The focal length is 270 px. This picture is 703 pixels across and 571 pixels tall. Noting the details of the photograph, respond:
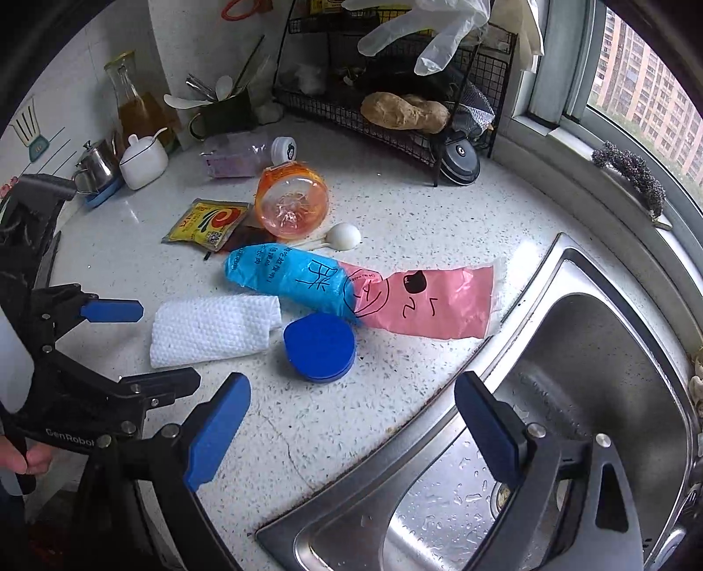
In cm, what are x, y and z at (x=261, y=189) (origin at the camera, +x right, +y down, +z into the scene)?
(-7.4, -8.7, 19.2)

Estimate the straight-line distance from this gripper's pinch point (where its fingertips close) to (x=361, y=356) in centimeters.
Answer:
4.9

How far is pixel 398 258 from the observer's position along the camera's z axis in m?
0.22

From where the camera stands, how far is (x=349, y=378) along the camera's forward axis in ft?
0.56

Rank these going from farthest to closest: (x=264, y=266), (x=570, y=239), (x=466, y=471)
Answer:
1. (x=466, y=471)
2. (x=570, y=239)
3. (x=264, y=266)

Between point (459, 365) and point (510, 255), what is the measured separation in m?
0.13

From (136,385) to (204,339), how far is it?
73 millimetres

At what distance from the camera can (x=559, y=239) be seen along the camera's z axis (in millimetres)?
232

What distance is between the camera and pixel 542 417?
301mm

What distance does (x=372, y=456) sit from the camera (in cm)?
14.1

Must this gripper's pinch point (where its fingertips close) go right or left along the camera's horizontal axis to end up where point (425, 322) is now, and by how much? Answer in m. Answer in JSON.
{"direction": "right", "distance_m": 0.040}

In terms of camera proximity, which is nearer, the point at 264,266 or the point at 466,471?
the point at 264,266

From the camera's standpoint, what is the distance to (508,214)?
0.838 feet

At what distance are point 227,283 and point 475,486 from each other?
0.38 m

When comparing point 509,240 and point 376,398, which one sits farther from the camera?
point 509,240

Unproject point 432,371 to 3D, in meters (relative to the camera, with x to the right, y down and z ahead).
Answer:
(0.053, 0.050, 0.171)

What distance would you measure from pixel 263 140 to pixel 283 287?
21.1 cm

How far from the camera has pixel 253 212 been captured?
25.7 cm

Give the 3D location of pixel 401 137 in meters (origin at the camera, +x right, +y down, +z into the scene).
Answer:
(0.057, -0.194, 0.274)

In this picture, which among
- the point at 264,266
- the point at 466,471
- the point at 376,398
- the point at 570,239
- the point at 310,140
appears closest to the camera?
the point at 376,398

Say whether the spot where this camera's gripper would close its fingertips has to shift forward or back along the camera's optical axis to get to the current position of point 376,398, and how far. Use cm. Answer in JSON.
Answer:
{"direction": "forward", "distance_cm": 3.4}

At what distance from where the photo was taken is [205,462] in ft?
0.21

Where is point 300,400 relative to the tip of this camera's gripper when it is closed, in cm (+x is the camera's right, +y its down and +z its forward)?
(-3.6, 3.0, 3.4)

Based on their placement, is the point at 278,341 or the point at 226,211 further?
the point at 226,211

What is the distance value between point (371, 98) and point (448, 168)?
0.382ft

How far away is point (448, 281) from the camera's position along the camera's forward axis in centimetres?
14.8

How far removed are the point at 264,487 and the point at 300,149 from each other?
0.39 meters
